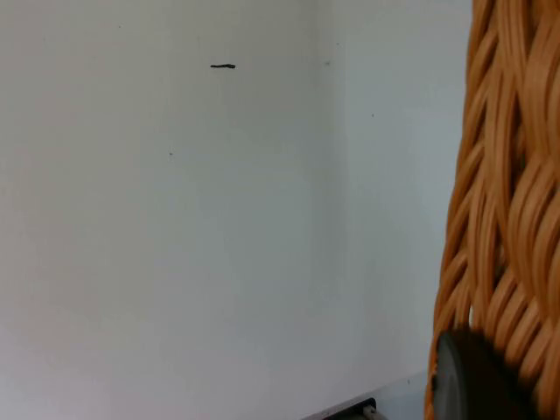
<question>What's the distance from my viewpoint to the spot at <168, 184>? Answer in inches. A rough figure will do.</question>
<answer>12 in.</answer>
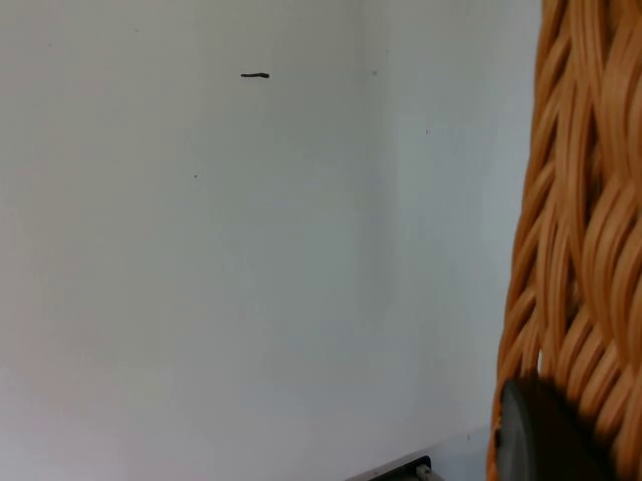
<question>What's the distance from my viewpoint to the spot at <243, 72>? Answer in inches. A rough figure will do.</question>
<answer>12 in.</answer>
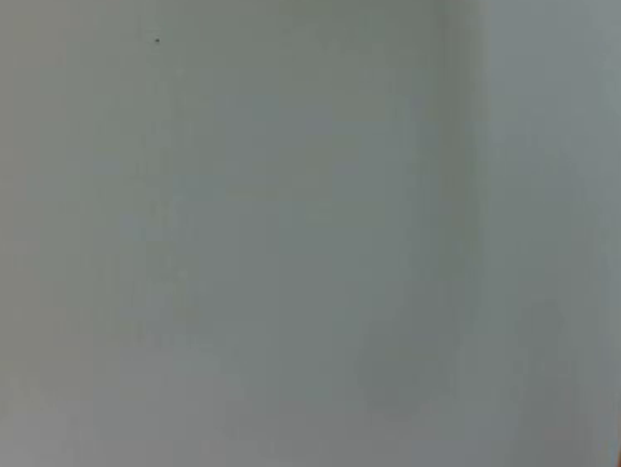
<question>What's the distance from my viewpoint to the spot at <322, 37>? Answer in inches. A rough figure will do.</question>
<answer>12 in.</answer>
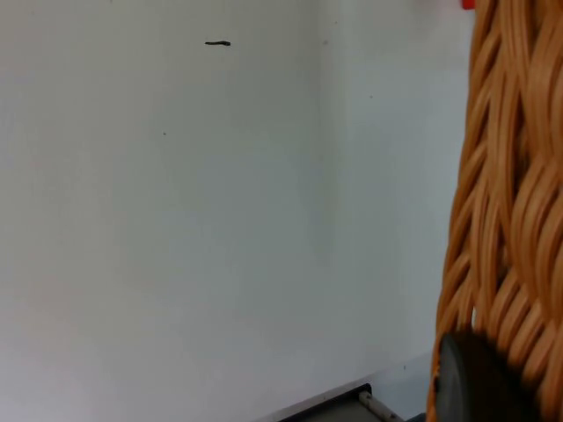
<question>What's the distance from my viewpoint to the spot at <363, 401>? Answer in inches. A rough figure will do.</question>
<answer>16 in.</answer>
